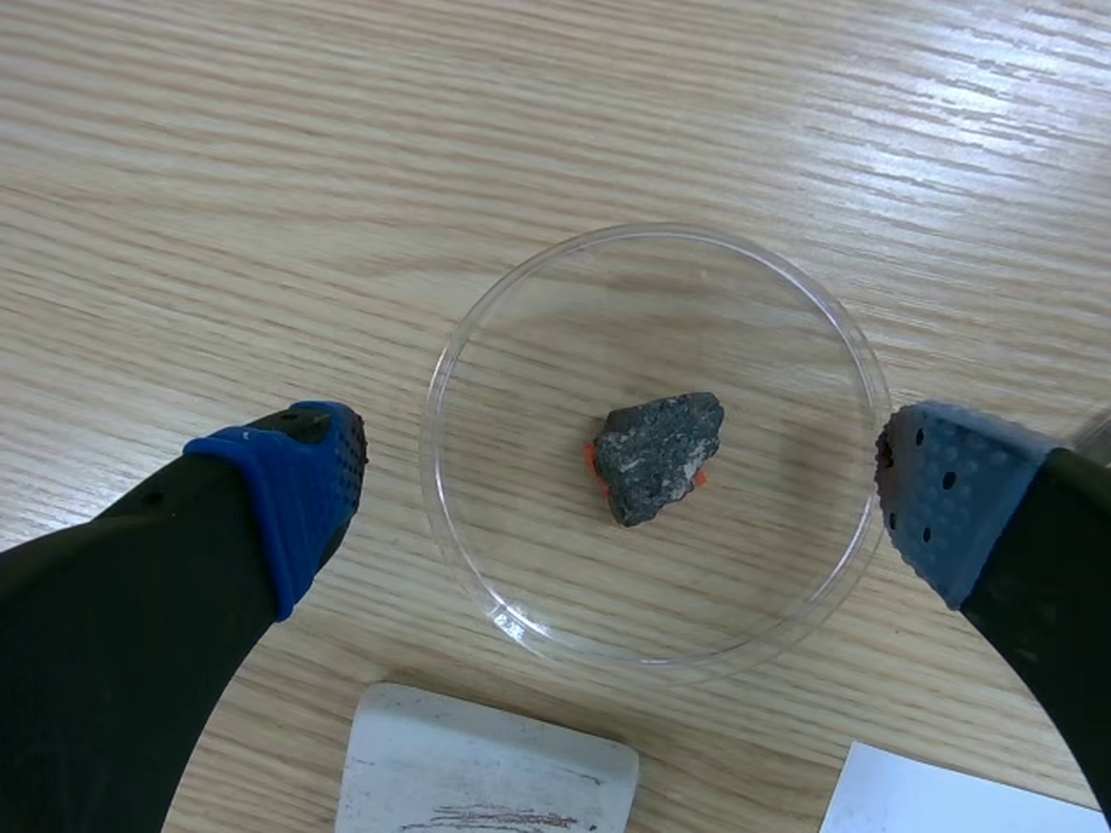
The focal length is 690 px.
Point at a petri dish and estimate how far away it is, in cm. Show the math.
Pixel: (622, 316)
Edges: (634, 682), (673, 224)
Size in the image = sqrt((673 - 634)**2 + (682 - 224)**2) = 460 px
Real size ~ 9.9 cm
Depth = focal length * real size / size in the image = 690 * 9.9 / 460 = 14.8 cm
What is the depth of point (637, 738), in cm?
15.4
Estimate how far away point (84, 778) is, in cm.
6.2
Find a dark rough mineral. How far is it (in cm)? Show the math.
Pixel: (653, 446)
Edges: (599, 476), (717, 437)
Size in the image = sqrt((717 - 599)**2 + (476 - 437)**2) = 124 px
Real size ~ 2.5 cm
Depth = focal length * real size / size in the image = 690 * 2.5 / 124 = 13.9 cm
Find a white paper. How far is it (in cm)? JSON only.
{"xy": [889, 793], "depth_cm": 14.9}
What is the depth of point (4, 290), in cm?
15.5
